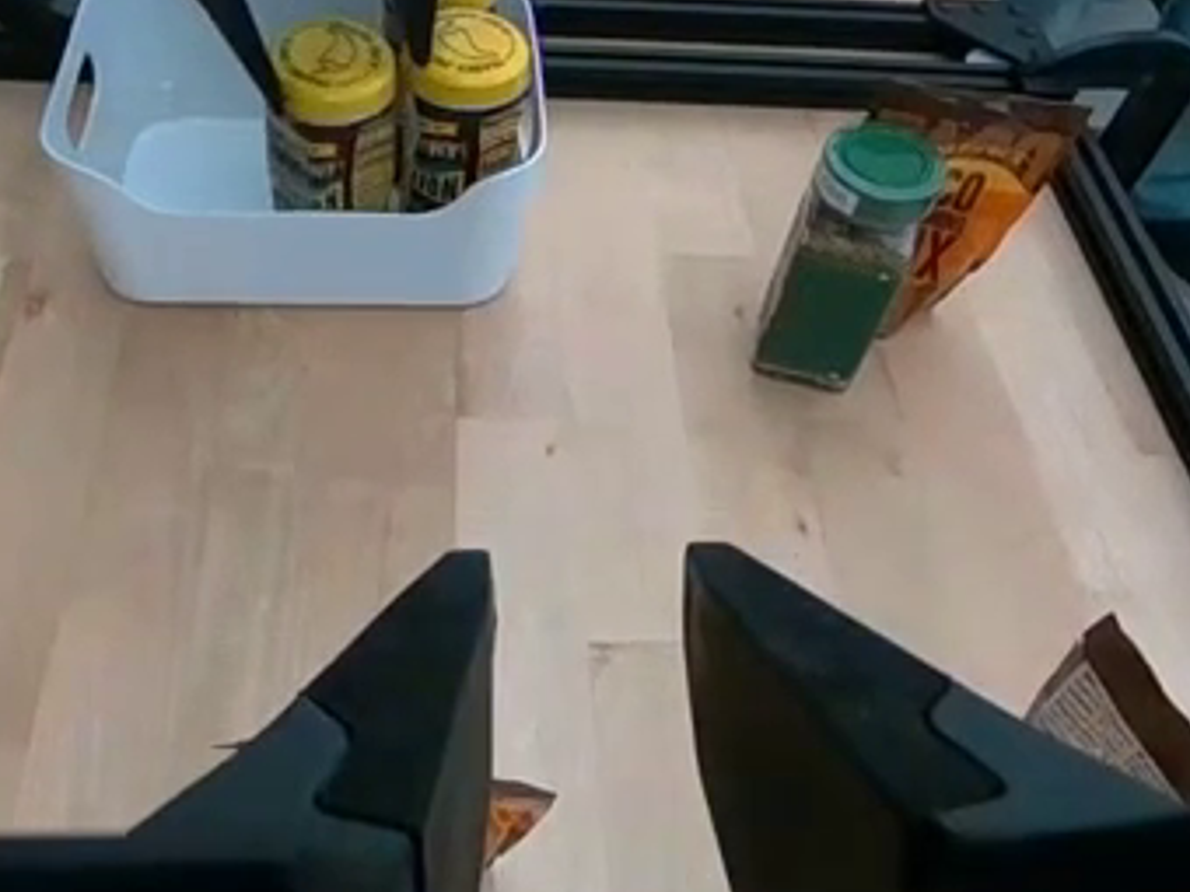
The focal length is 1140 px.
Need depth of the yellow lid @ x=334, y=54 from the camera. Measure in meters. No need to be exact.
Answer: 0.42 meters
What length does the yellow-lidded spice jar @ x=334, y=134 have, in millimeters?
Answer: 70 millimeters
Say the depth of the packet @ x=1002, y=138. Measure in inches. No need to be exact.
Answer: 17 inches
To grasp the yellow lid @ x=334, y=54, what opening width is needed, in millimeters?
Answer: 42 millimeters
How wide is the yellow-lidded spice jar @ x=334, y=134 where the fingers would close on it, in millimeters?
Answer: 45 millimeters
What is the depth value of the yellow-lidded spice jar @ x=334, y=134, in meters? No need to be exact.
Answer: 0.42 meters
